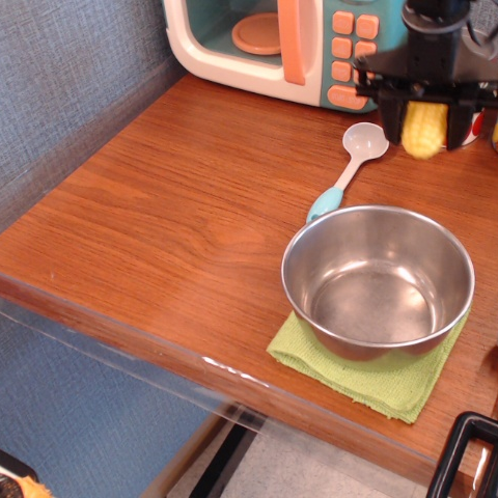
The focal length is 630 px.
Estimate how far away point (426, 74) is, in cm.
39.9
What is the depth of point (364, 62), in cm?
41.7
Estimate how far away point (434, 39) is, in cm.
37.5
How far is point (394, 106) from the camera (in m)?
0.43
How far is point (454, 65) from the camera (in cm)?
40.7
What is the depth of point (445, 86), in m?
0.42
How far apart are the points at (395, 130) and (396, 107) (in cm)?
2.3
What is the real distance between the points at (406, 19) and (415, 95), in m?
0.07
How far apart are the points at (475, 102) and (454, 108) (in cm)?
1.5
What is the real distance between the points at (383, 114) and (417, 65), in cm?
4.9
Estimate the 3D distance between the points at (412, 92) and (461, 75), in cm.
3.6
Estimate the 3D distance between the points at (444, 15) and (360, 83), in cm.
8.9
